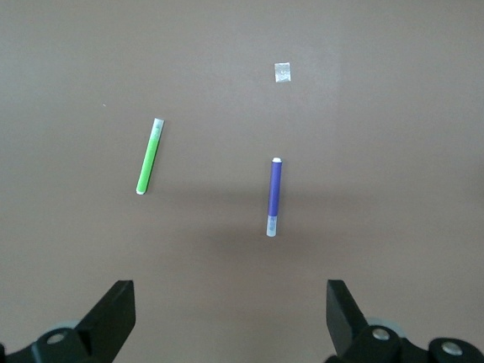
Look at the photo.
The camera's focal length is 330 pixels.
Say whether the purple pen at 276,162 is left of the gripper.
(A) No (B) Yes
(A) No
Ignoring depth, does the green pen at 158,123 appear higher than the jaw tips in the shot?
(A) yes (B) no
(A) yes
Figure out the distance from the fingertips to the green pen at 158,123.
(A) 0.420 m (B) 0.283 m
(A) 0.420 m
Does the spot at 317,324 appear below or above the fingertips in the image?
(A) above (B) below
(B) below
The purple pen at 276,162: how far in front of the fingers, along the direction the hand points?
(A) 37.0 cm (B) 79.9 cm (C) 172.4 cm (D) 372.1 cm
(A) 37.0 cm
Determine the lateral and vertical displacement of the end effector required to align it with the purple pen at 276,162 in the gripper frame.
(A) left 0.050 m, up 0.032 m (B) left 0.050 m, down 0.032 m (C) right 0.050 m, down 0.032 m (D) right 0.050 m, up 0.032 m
(D) right 0.050 m, up 0.032 m
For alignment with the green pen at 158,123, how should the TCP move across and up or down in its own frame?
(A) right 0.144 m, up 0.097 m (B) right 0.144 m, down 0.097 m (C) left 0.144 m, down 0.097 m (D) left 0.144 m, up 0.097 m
(D) left 0.144 m, up 0.097 m
